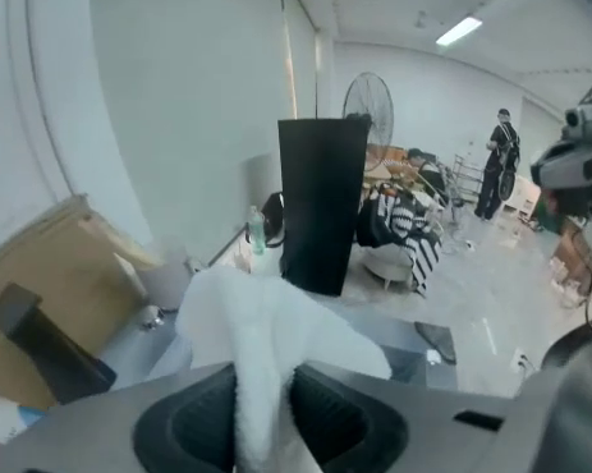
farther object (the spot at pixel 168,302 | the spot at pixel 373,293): spot at pixel 373,293
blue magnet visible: no
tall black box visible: yes
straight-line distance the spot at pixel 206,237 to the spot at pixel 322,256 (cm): 69
